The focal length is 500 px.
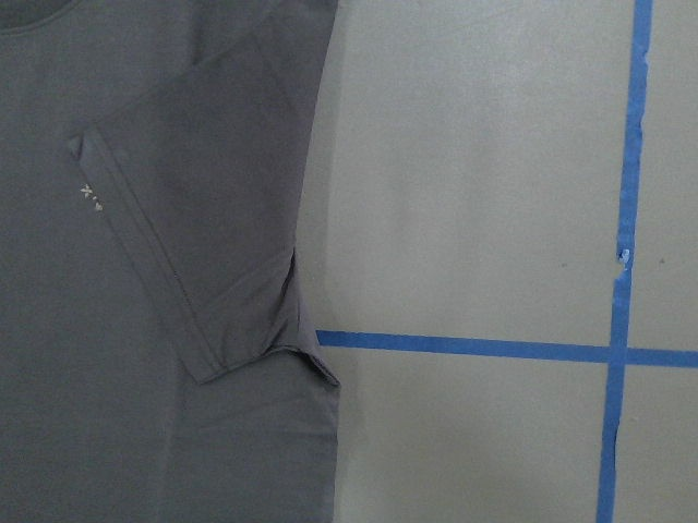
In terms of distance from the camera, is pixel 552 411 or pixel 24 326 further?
pixel 24 326

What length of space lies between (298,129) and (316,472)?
0.213 metres

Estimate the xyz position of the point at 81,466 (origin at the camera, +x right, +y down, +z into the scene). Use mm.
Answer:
(-175, 135, 327)

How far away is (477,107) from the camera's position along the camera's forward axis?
29.8cm

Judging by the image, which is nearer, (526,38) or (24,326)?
(526,38)

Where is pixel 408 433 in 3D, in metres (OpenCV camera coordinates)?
(0.036, 0.107, 0.310)

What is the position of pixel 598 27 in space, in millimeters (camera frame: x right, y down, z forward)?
(143, -134, 290)

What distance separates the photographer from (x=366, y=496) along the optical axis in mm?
314

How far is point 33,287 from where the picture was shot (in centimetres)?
32.5

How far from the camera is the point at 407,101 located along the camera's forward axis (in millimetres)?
302

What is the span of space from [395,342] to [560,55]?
19.5 cm

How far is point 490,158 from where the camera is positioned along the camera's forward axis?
0.981 feet

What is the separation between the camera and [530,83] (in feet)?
0.968

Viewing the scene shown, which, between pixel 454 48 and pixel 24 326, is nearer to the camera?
pixel 454 48

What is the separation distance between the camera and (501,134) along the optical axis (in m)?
0.298

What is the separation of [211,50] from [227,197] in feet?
0.298

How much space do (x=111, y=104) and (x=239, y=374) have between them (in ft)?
0.616

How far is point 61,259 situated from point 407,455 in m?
0.251

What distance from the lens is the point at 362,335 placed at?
310 mm

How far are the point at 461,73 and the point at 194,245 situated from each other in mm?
192

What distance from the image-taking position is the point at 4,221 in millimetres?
325
